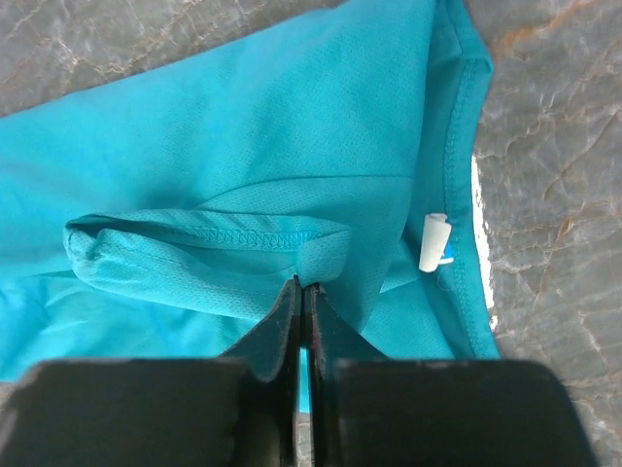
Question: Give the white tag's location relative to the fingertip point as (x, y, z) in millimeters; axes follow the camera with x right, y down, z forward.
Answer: 65, -17, 39

